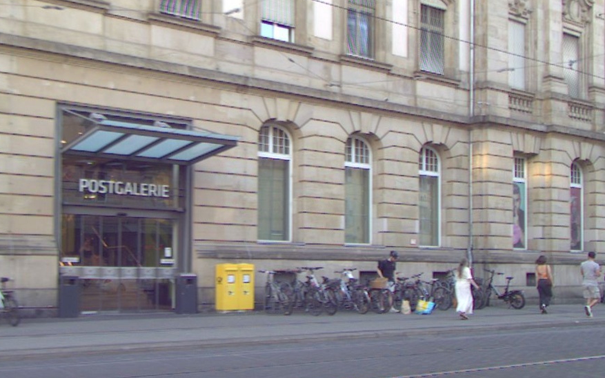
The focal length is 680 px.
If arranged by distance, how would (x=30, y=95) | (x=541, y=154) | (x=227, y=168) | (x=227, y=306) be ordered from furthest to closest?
(x=541, y=154)
(x=227, y=168)
(x=227, y=306)
(x=30, y=95)

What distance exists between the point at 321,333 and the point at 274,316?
3.85m

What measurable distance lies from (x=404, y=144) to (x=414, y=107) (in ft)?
3.96

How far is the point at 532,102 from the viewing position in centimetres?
2789

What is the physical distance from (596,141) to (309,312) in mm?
17063

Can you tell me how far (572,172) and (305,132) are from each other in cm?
1352

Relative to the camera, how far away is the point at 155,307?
59.0 feet

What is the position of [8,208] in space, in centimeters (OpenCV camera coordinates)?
(-694, 41, 1526)

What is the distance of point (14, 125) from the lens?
51.1 ft

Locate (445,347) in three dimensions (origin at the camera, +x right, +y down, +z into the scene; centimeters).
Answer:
(234, 256, 1165)

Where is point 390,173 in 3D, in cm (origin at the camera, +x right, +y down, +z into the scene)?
(282, -46, 2350)

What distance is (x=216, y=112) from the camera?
1929 centimetres

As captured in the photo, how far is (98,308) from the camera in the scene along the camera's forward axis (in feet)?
56.0

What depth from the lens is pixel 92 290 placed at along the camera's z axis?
21480mm

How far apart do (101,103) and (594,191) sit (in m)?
20.9

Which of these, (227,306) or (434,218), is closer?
(227,306)

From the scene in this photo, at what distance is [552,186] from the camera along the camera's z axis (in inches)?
1088

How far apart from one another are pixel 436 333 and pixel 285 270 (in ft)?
23.1

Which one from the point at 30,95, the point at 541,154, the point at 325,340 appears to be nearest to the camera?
the point at 325,340

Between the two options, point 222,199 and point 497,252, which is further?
point 497,252

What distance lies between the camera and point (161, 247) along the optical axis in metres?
18.1

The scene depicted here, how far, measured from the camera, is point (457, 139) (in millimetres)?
25766

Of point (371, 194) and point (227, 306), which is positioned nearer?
point (227, 306)
